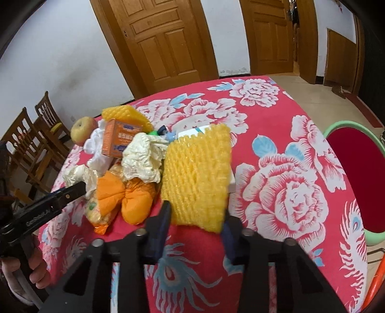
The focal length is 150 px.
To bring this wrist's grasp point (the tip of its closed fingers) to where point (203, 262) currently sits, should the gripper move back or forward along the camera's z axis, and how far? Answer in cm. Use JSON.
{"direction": "back", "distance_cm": 2.1}

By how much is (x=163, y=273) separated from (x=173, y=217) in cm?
5.6

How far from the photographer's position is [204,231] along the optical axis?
125mm

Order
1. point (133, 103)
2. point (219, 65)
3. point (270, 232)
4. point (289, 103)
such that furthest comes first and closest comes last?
point (219, 65) → point (133, 103) → point (289, 103) → point (270, 232)

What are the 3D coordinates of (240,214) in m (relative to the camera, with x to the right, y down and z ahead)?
(0.044, 0.043, 0.127)

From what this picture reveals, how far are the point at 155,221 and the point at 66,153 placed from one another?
1788mm

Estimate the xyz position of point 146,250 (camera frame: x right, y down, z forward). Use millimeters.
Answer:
(-25, 45, 68)

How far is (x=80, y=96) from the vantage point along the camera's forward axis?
4.379 feet

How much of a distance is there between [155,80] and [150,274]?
188.1cm

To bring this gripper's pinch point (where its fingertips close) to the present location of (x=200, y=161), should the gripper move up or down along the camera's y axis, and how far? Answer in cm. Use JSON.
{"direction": "up", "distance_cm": 4.1}

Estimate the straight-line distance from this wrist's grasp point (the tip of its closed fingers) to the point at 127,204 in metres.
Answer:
0.068

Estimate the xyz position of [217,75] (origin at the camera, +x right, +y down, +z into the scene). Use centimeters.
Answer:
(25.3, -96.9, 133.1)

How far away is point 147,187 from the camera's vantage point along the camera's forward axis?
147 mm

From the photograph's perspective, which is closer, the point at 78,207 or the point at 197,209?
the point at 197,209

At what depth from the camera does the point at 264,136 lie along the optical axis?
0.575ft

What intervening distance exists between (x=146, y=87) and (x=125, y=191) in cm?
184.3

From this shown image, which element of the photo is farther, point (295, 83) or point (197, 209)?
point (295, 83)

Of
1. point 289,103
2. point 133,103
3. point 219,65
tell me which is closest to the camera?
point 289,103

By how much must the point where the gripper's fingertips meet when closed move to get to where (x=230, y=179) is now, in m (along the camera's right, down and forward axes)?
(0.034, -0.026, 0.002)

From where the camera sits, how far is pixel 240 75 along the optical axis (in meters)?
1.318

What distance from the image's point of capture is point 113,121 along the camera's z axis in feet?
0.521

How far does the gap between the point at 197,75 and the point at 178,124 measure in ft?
5.268

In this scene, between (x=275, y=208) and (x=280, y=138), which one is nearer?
(x=275, y=208)

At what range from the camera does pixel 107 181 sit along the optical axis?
0.144 meters

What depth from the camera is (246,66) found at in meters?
1.221

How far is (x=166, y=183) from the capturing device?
0.134 metres

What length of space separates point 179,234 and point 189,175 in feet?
0.192
